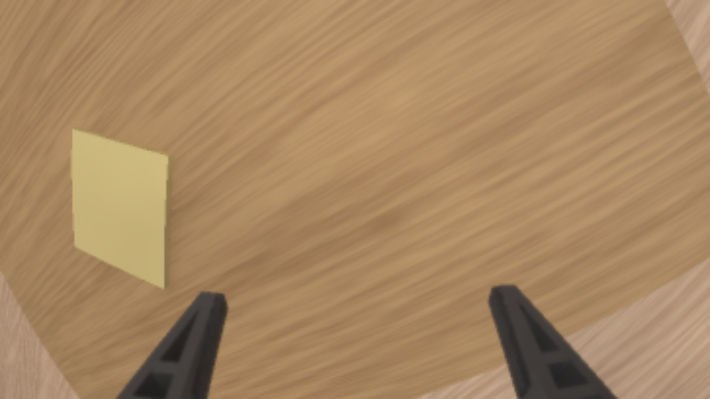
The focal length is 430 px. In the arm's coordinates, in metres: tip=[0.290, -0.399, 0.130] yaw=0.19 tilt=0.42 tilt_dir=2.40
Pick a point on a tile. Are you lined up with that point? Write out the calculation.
Tile: at (122, 204)
Where the gripper would land: (404, 210)
Gap right in the picture ≈ -0.128 m
Gap up in the picture ≈ -0.004 m
Picture right, in the arm's axes = (cos(yaw), sin(yaw)) = (cos(0.19), sin(0.19)) = (0.982, 0.189)
Picture up, in the arm's axes = (-sin(yaw), cos(yaw)) = (-0.189, 0.982)
Move = gap right · picture right + gap up · picture up = -0.128 · (0.982, 0.189) + (-0.004) · (-0.189, 0.982) = (-0.125, -0.028) m
New position = tip + move = (0.290, -0.399) + (-0.125, -0.028) = (0.165, -0.427) m
Length of the move = √((-0.125)² + (-0.028)²) = 0.128 m
Lined up (within 0.02 m)? 0.128 ≥ 0.02, so no
